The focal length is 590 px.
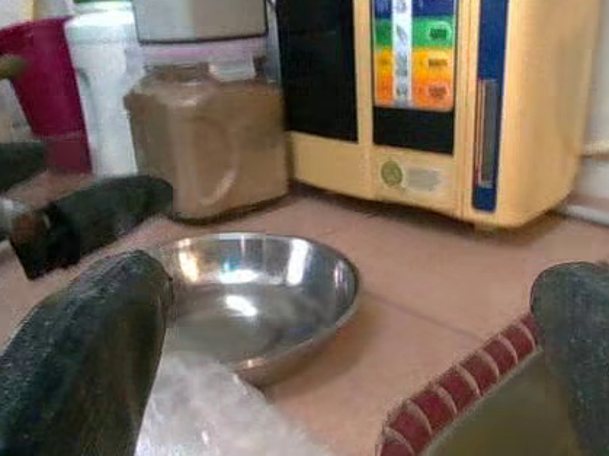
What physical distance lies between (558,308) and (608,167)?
0.45m

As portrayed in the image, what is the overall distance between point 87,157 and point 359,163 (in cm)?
33.9

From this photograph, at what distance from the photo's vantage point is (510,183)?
381 millimetres

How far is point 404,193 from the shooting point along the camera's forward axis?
431 millimetres

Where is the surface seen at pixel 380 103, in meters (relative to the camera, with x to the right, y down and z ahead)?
(0.055, -0.090, 0.426)

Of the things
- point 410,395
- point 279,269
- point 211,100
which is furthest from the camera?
point 211,100

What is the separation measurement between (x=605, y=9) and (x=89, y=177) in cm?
51.3

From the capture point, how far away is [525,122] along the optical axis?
1.209ft

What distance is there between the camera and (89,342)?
0.229ft

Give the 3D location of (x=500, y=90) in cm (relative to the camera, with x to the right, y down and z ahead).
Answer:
(12.2, -8.5, 36.3)

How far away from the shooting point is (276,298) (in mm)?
355

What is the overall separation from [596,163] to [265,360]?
0.36m

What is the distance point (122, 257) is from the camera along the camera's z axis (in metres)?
0.09

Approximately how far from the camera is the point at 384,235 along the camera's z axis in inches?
17.37

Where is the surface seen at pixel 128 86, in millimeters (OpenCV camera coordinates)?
(-145, -117, 488)

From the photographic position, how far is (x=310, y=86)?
1.553 ft

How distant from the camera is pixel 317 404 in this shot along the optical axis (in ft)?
0.86

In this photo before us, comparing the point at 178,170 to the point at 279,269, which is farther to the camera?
the point at 178,170

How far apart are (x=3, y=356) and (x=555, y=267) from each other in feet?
0.27

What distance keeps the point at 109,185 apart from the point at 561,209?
1.175 feet

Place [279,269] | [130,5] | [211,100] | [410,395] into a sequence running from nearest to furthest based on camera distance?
[410,395] → [279,269] → [211,100] → [130,5]

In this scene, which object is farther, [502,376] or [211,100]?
[211,100]
